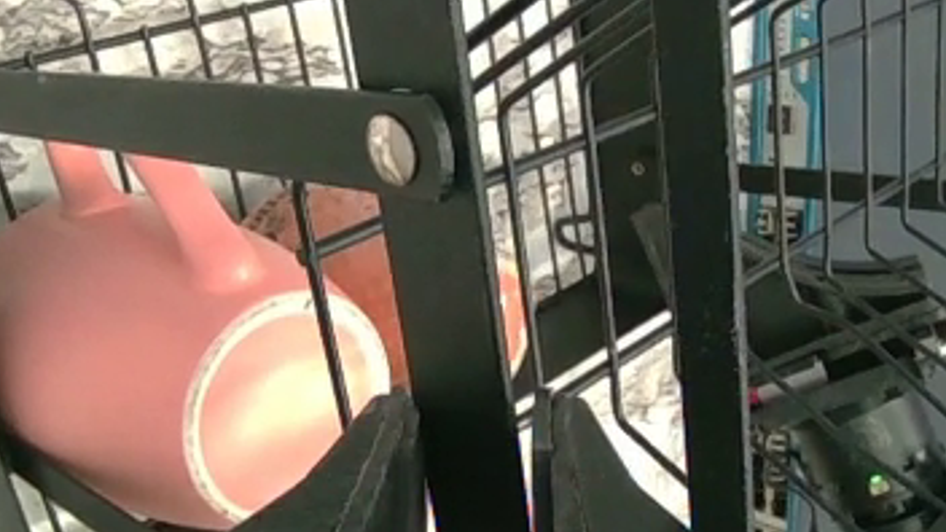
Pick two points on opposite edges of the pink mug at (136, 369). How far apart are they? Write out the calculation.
Actual size ≈ 7.4 cm
Edges: (68, 466), (239, 225)
Size in the image = √((239 − 68)² + (466 − 225)²) = 296 px
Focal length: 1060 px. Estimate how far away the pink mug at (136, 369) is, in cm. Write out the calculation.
Depth = focal length × actual size ÷ size in the image = 1060 × 7.4 ÷ 296 = 26.5 cm
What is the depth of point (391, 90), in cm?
12.1
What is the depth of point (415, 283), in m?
0.128
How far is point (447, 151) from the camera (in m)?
0.117
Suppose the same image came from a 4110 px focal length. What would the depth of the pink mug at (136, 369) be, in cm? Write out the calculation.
Depth = focal length × actual size ÷ size in the image = 4110 × 7.4 ÷ 296 = 102.8 cm
